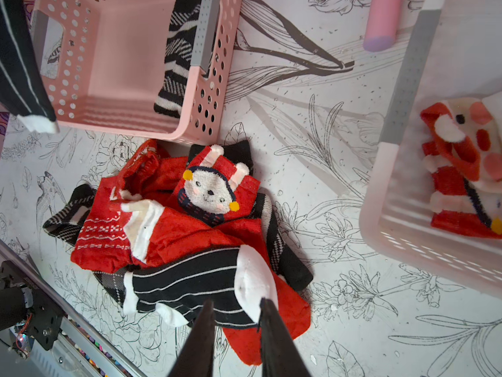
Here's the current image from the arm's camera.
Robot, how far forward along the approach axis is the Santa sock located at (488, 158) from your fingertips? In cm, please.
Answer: 9.7 cm along the approach axis.
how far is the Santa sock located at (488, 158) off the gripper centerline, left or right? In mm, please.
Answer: 188 mm to the right.
